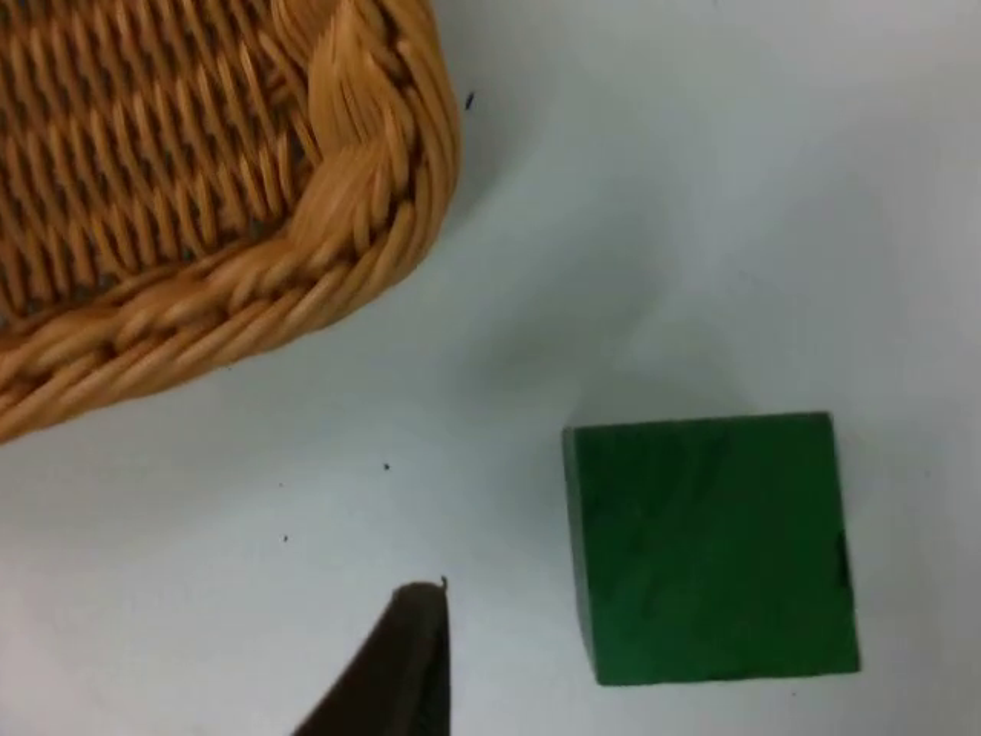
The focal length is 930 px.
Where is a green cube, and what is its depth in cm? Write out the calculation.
Pixel: (708, 543)
Edge pixels: (701, 419), (721, 680)
Apparent size = sqrt((721 - 701)**2 + (680 - 419)**2) = 262 px
Real size ~ 4.8 cm
Depth = focal length * real size / apparent size = 930 * 4.8 / 262 = 17.0 cm
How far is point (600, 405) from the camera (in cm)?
22.7
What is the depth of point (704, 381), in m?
0.23
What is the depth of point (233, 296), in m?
0.17
